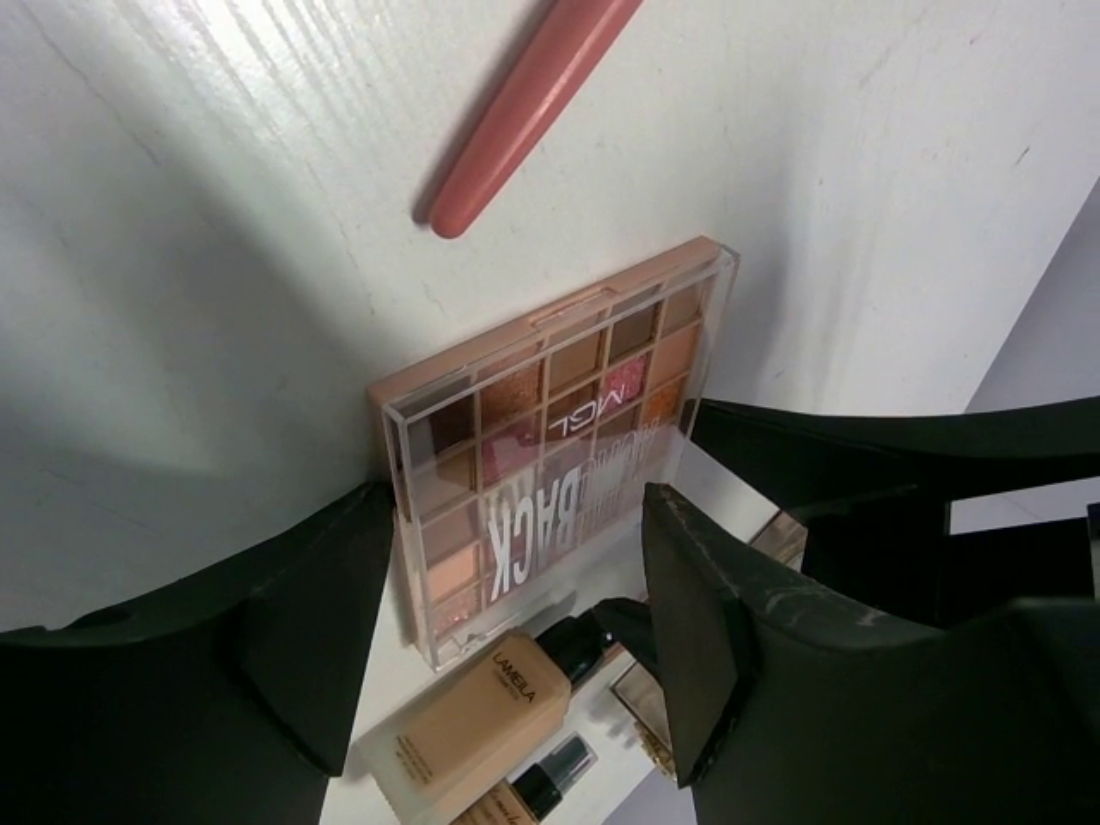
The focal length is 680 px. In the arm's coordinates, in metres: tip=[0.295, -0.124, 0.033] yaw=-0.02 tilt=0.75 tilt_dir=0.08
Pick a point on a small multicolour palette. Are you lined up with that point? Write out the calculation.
Small multicolour palette: pixel (528, 433)
Where the gripper would land if lowered vertically: (478, 464)
Gap right in the image ≈ 0.015 m
Gap up in the image ≈ 0.000 m
Image right, in the arm's axes = (cos(yaw), sin(yaw)) = (cos(-0.02), sin(-0.02)) = (1.000, -0.020)
Image up, in the arm's axes = (-sin(yaw), cos(yaw)) = (0.020, 1.000)
Move = gap right × image right + gap up × image up = 0.015 × (1.000, -0.020) + 0.000 × (0.020, 1.000) = (0.015, 0.000) m
New position = tip + move = (0.295, -0.124) + (0.015, 0.000) = (0.310, -0.124) m
Length of the move = √(0.015² + 0.000²) = 0.015 m
Lined up (within 0.02 m)? 0.015 < 0.02, so yes
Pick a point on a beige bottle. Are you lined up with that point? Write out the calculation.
Beige bottle: pixel (433, 757)
Where the gripper would land if lowered vertically: (478, 464)
Gap right in the image ≈ -0.035 m
Gap up in the image ≈ -0.110 m
Image right, in the arm's axes = (cos(yaw), sin(yaw)) = (cos(-0.02), sin(-0.02)) = (1.000, -0.020)
Image up, in the arm's axes = (-sin(yaw), cos(yaw)) = (0.020, 1.000)
Move = gap right × image right + gap up × image up = -0.035 × (1.000, -0.020) + (-0.110) × (0.020, 1.000) = (-0.037, -0.109) m
New position = tip + move = (0.295, -0.124) + (-0.037, -0.109) = (0.258, -0.233) m
Length of the move = √((-0.037)² + (-0.109)²) = 0.115 m
Lined up (within 0.02 m)? 0.115 ≥ 0.02, so no
